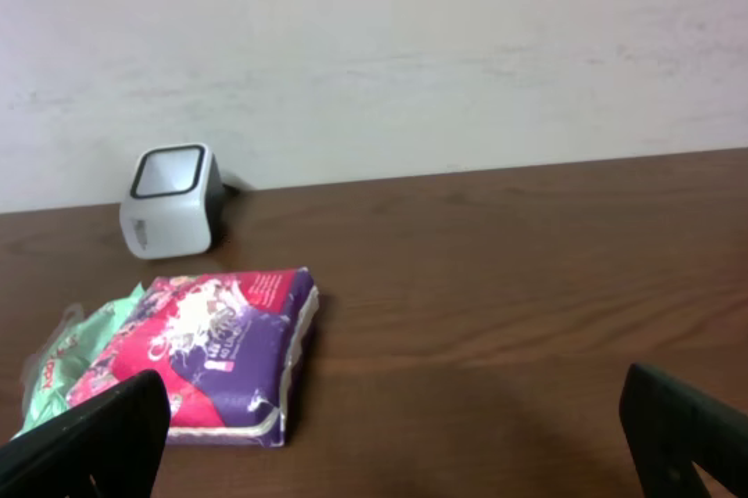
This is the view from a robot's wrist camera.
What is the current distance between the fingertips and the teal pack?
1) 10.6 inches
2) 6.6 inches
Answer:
1)
